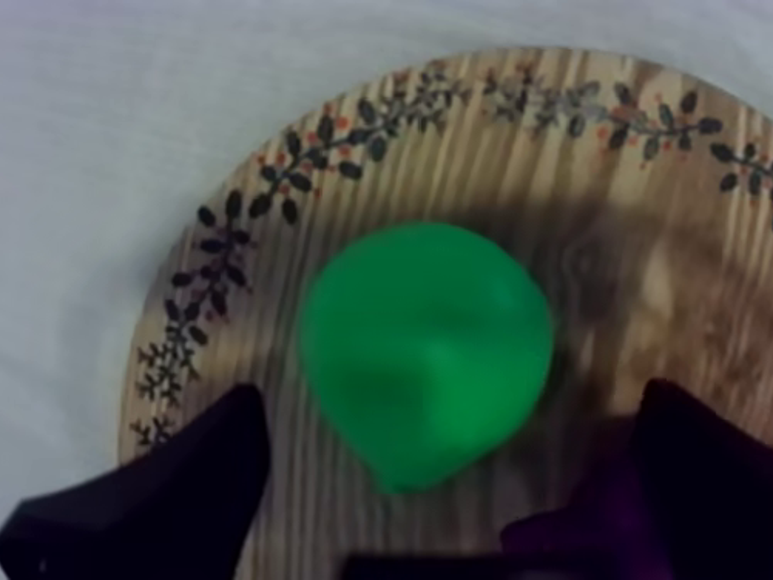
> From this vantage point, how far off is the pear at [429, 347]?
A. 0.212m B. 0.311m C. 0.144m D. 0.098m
C
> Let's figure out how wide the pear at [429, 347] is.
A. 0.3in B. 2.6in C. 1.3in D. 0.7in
B
